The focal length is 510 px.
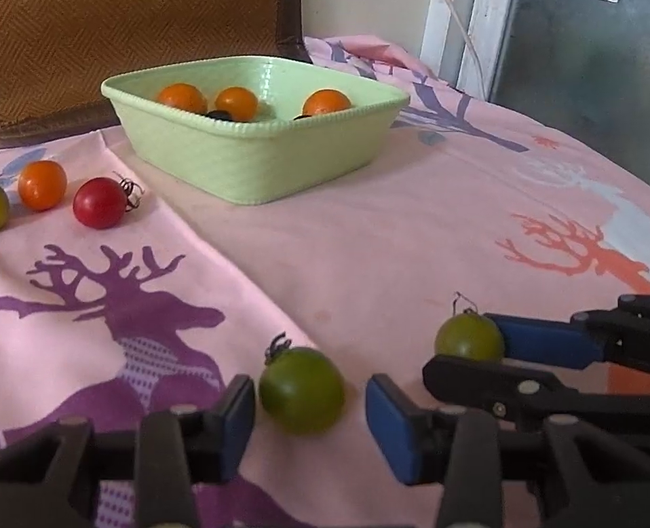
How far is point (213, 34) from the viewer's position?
48.6 centimetres

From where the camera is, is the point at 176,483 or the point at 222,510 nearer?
the point at 176,483

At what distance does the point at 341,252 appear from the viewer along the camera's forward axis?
25.5cm

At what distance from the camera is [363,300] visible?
0.224 m

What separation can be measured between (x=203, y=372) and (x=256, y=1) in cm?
45.3

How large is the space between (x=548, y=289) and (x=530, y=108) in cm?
48.0

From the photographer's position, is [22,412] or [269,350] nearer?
[22,412]

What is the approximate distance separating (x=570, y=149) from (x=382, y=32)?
327mm

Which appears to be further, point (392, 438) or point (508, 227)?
point (508, 227)

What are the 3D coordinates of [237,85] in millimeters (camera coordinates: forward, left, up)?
(404, 73, 151)

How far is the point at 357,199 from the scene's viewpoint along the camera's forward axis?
1.001 ft

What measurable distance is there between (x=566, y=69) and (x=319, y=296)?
1.798ft

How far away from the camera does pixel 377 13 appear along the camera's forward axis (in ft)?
2.066

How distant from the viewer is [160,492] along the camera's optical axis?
68 mm

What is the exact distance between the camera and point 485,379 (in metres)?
0.163

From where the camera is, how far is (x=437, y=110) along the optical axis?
1.678 feet

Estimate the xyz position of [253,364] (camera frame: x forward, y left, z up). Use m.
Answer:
(0.182, 0.026, -0.037)
